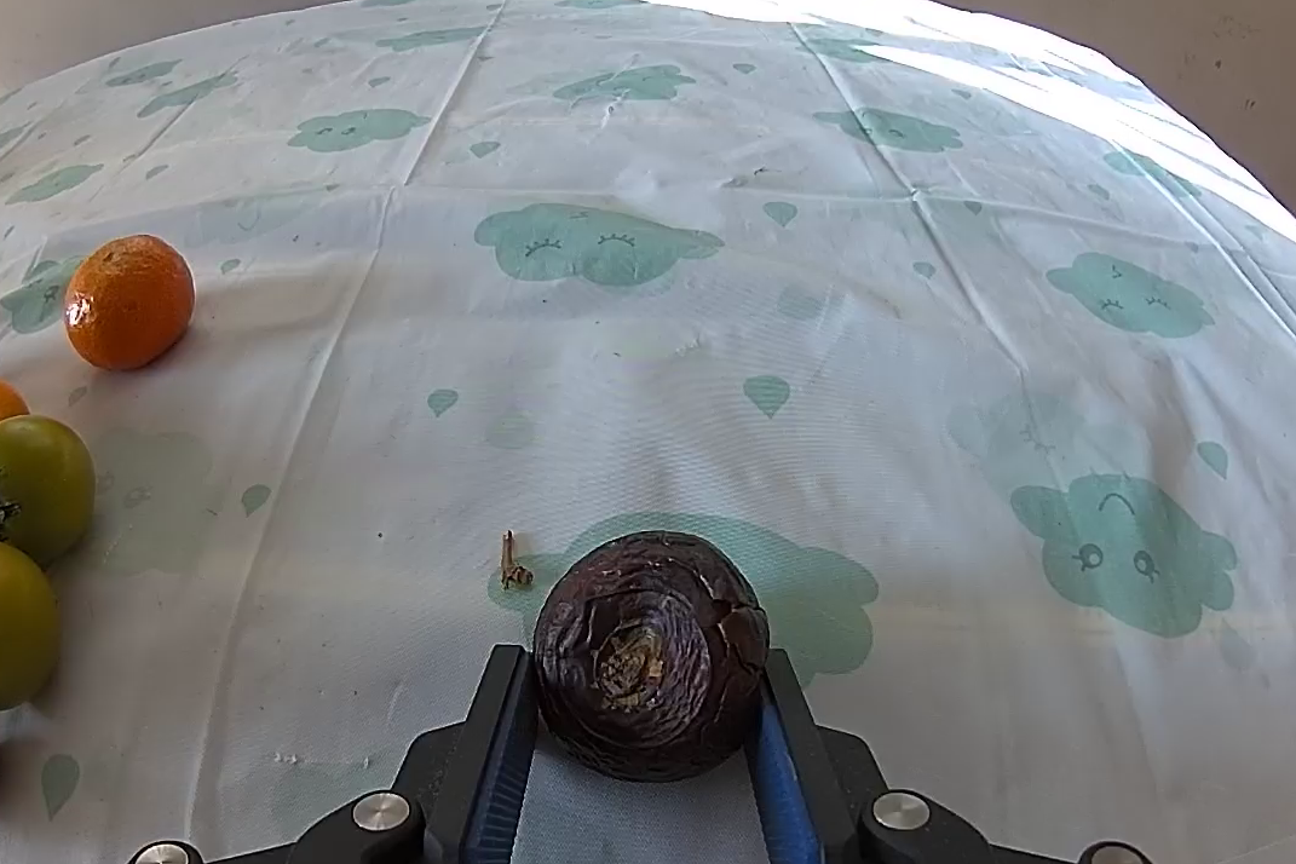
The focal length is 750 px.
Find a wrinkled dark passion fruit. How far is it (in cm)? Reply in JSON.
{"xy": [651, 634], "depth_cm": 10.6}
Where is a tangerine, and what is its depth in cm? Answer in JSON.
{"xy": [127, 301], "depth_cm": 16.4}
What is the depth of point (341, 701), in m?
0.122
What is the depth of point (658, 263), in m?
0.206
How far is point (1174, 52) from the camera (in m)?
0.712
